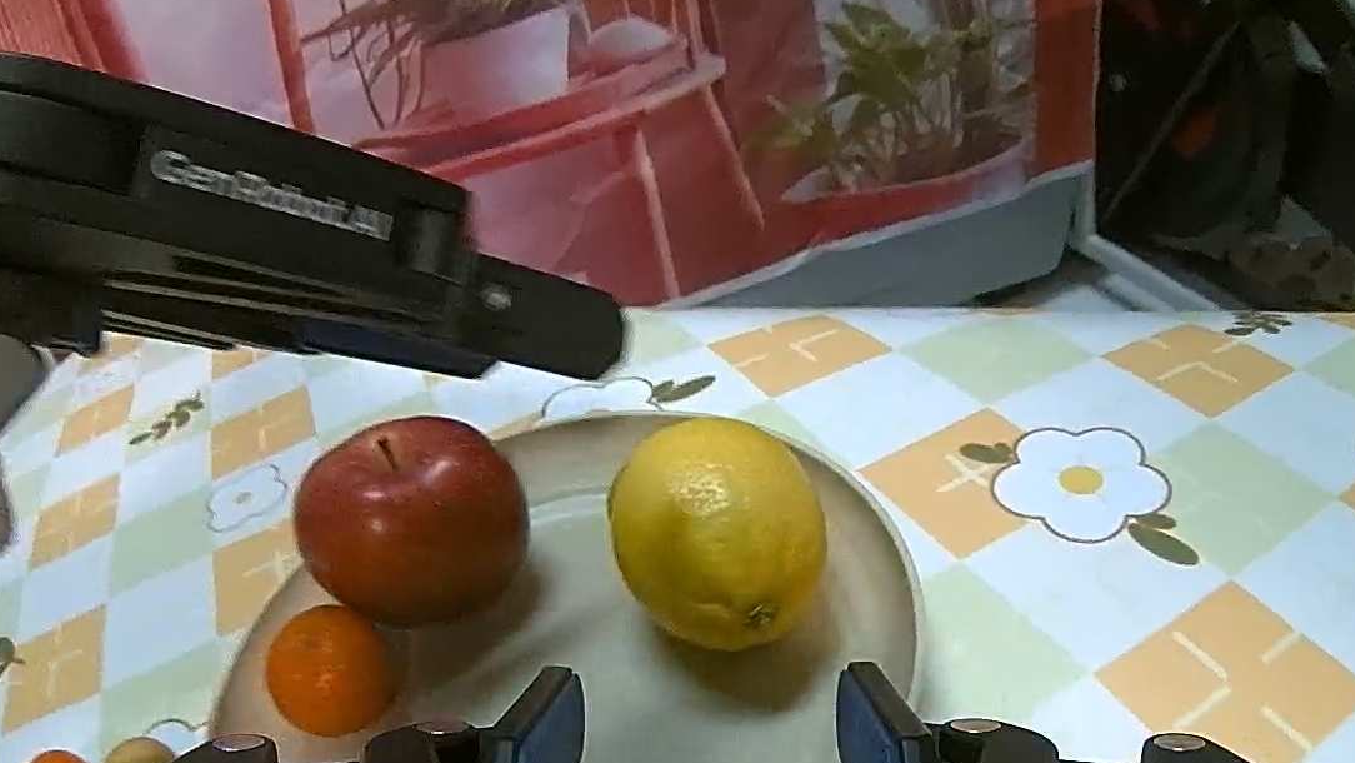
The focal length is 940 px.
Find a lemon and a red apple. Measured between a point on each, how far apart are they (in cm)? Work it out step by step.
Lemon: pixel (714, 514), depth ≈ 22.0 cm
Red apple: pixel (409, 519), depth ≈ 24.3 cm
Difference in the image plane ≈ 8.2 cm
Depth difference = 24.3 - 22.0 = 2.3 cm
Total distance = √(difference in the image plane² + depth difference²) = √(8.2² + 2.3²) = 8.5 cm
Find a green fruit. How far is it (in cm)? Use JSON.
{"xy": [130, 751], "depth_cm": 23.0}
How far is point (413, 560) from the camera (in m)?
0.244
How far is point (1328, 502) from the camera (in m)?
0.247
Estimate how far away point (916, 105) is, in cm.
100.4
